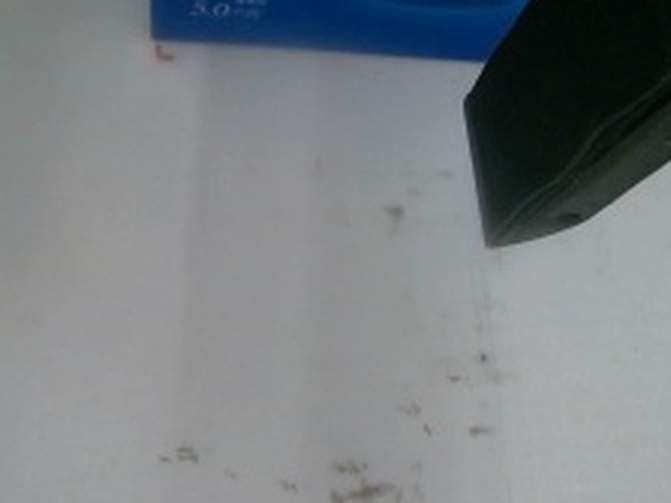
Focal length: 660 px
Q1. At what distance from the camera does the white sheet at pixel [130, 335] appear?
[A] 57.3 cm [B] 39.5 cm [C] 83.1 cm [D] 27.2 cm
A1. [D]

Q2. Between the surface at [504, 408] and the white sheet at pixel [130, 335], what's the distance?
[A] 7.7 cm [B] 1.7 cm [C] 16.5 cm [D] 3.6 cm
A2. [C]

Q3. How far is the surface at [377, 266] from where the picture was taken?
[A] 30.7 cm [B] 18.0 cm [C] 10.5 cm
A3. [A]

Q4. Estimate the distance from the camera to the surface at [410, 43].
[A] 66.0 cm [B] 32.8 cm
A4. [B]

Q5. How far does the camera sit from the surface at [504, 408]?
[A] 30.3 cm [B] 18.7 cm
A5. [A]

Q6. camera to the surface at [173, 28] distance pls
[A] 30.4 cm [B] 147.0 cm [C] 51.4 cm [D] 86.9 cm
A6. [A]

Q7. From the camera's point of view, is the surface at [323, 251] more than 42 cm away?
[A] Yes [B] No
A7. [B]

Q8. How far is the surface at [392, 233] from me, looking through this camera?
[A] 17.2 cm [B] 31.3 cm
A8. [B]

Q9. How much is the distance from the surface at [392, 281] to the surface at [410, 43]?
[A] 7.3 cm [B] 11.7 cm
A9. [B]

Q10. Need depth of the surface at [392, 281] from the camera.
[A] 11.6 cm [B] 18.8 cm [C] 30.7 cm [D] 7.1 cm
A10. [C]

